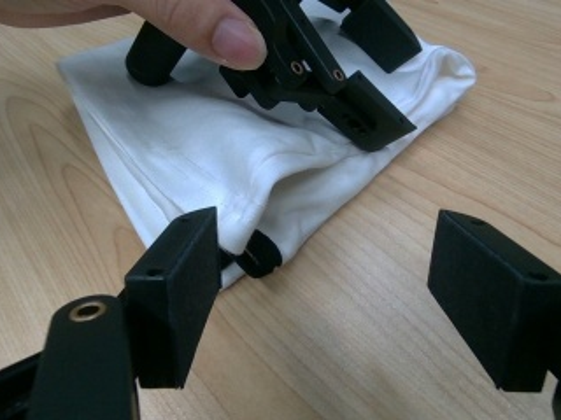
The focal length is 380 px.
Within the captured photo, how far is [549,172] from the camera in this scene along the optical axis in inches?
7.00

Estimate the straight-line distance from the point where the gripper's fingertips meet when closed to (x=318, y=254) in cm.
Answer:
4.8

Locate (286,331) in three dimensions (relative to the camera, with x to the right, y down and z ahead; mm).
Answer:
(2, 45, 140)

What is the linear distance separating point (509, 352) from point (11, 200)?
8.54 inches

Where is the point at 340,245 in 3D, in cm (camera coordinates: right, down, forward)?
(2.5, 1.5, 15.9)

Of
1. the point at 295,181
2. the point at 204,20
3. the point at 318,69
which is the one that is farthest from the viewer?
the point at 295,181

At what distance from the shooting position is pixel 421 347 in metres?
0.133

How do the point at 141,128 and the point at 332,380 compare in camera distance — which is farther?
the point at 141,128

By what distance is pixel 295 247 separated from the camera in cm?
15.4

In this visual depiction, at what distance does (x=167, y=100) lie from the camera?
198 millimetres

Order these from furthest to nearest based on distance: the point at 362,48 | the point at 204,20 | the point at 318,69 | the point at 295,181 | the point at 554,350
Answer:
the point at 362,48, the point at 295,181, the point at 318,69, the point at 204,20, the point at 554,350

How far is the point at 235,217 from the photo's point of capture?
0.126 m

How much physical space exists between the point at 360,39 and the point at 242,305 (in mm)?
152

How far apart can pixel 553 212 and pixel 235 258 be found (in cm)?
13.9

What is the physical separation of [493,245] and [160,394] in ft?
0.376

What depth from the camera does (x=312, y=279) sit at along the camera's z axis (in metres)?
0.152

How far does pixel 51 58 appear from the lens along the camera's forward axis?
27.8 cm

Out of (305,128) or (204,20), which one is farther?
(305,128)

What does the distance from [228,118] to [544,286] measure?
0.434 ft

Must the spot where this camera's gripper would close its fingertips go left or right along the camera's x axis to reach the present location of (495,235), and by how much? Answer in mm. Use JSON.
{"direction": "right", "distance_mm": 36}

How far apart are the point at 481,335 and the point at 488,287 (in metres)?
0.011

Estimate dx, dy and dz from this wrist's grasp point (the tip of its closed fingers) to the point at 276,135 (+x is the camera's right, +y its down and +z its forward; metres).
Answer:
(-0.013, -0.034, 0.031)

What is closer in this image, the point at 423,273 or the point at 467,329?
the point at 467,329

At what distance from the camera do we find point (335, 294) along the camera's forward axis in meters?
0.146

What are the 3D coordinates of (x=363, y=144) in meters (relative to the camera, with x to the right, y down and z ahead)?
(0.037, -0.029, 0.169)

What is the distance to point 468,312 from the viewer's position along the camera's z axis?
0.084 meters

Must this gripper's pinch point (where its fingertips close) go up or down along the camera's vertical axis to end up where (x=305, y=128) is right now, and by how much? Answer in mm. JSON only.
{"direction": "up", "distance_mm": 42}
